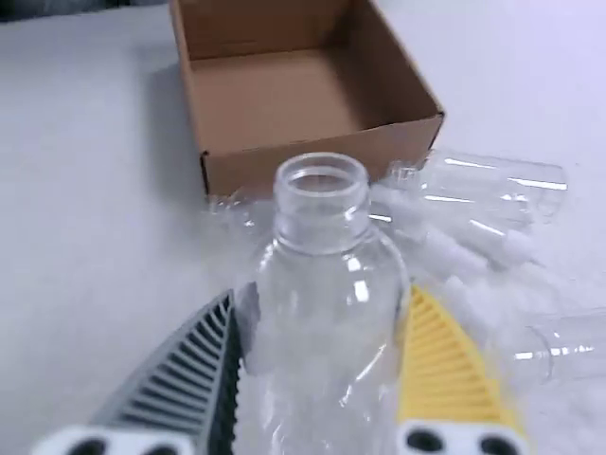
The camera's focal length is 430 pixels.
From the viewpoint of this photo, the spot at pixel (133, 241) is 26.5 centimetres away.
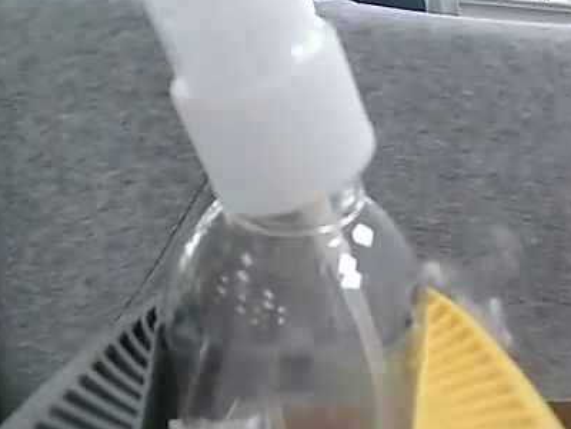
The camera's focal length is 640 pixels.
From the viewpoint of this photo, the spot at pixel (528, 338) is 33.5 centimetres away.
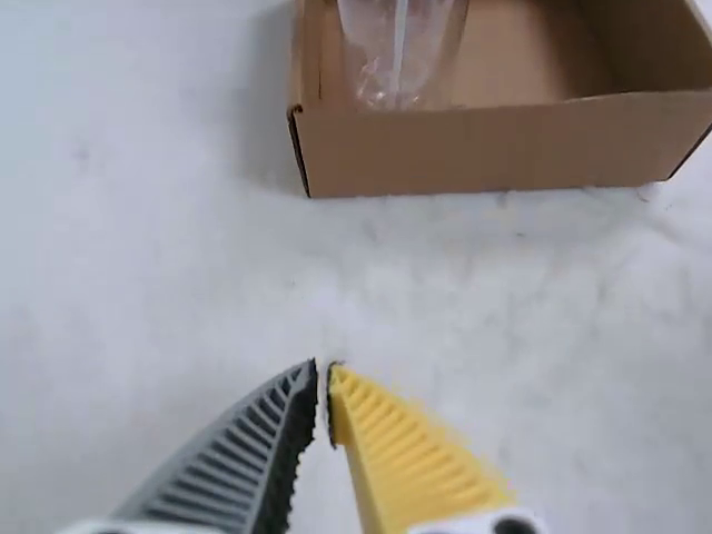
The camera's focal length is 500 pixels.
From the viewpoint of this photo, the box seen at (501, 146) is 19.5 centimetres away.
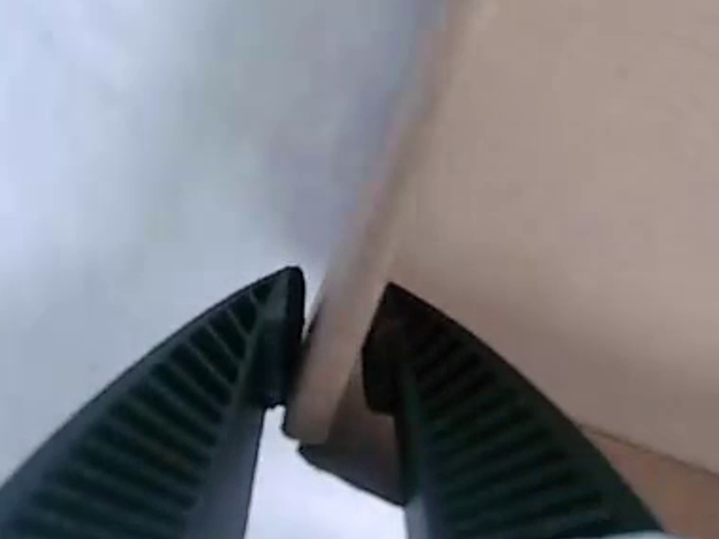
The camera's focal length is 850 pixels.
From the viewpoint of this photo, the spot at pixel (672, 127) is 17.9 centimetres away.
